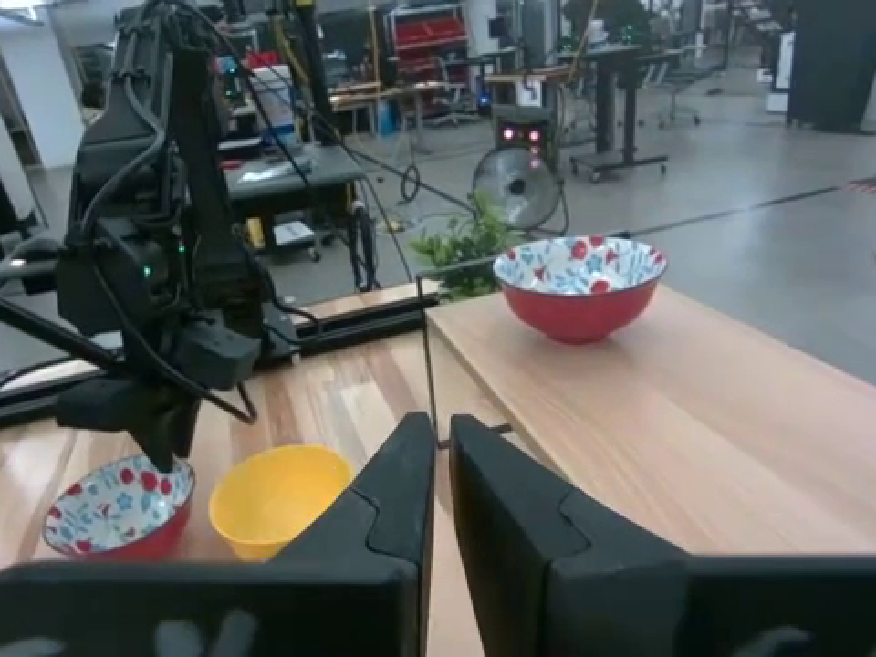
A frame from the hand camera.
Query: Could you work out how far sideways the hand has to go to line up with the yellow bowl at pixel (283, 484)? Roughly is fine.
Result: left: 10 cm
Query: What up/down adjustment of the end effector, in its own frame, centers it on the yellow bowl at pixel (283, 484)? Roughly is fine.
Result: down: 25 cm
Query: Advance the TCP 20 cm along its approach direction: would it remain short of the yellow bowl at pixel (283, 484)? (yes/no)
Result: yes
